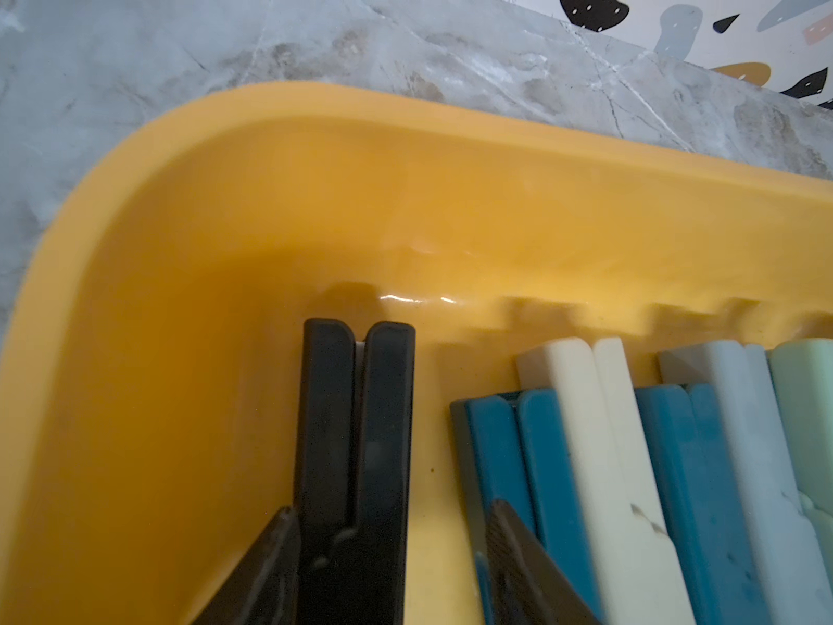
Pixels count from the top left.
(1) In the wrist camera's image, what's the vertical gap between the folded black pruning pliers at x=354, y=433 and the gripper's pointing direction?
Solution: Looking through the wrist camera, the vertical separation between the gripper's forward line and the folded black pruning pliers at x=354, y=433 is 2.1 cm up.
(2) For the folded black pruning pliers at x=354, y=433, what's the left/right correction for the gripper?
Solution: To be in line with the folded black pruning pliers at x=354, y=433, the fingertips should slide 0.8 cm to the left.
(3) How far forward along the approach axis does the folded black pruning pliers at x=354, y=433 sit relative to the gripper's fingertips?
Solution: The forward offset of the folded black pruning pliers at x=354, y=433 from the gripper's fingertips along the gripper's axis is 0.9 cm.
